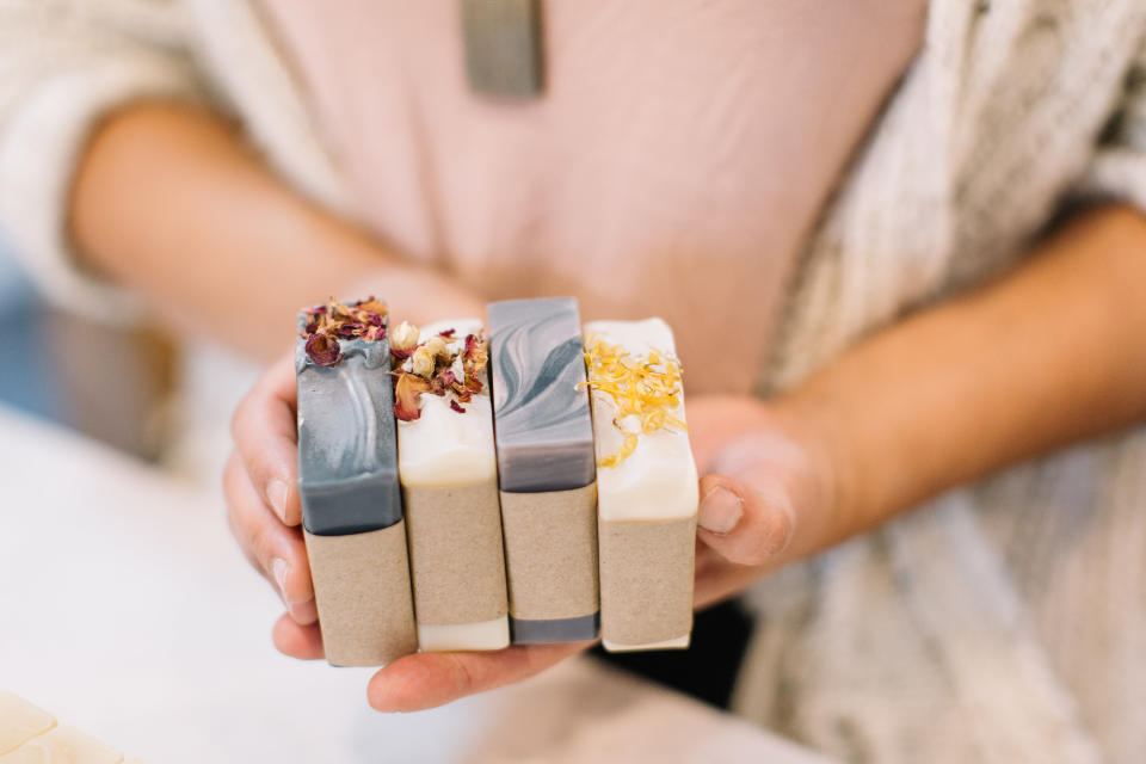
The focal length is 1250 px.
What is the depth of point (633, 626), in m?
0.342
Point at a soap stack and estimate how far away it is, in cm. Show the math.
Pixel: (492, 480)
Edge pixels: (299, 448), (692, 512)
Apparent size = sqrt((692 - 299)**2 + (512 - 448)**2) = 398 px
Actual size ~ 10.5 cm
Depth = focal length * actual size / apparent size = 1250 * 10.5 / 398 = 33.0 cm
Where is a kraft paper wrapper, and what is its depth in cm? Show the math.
Pixel: (456, 553)
Edge pixels: (449, 487), (462, 622)
Apparent size = sqrt((462 - 449)**2 + (622 - 487)**2) = 136 px
Actual size ~ 3.6 cm
Depth = focal length * actual size / apparent size = 1250 * 3.6 / 136 = 33.1 cm
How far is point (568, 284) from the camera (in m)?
0.461
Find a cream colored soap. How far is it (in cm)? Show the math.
Pixel: (642, 488)
Edge pixels: (630, 321), (652, 648)
Apparent size = sqrt((652 - 630)**2 + (648 - 321)**2) = 328 px
Actual size ~ 8.6 cm
Depth = focal length * actual size / apparent size = 1250 * 8.6 / 328 = 32.8 cm
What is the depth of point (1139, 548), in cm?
47.1
